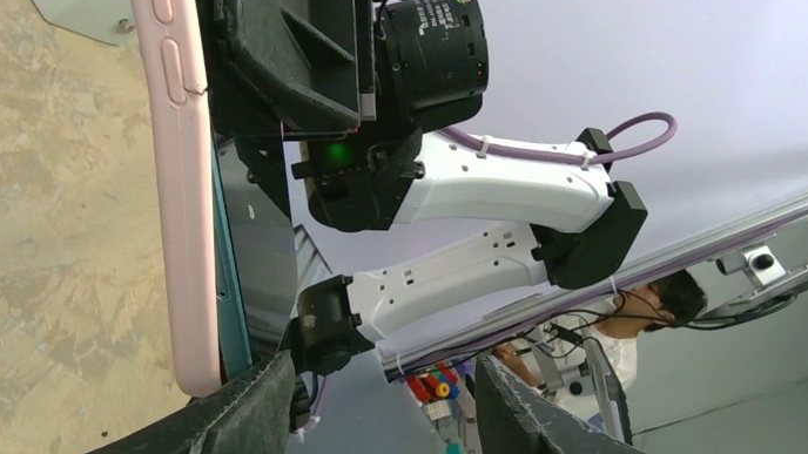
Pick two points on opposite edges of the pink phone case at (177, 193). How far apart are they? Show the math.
True span ≈ 1.2 cm
Edge pixels: (158, 196), (212, 190)
Span in pixels = sqrt((212 - 158)^2 + (196 - 190)^2) = 54 px
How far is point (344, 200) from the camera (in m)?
0.322
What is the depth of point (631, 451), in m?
0.079
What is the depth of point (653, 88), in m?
0.702
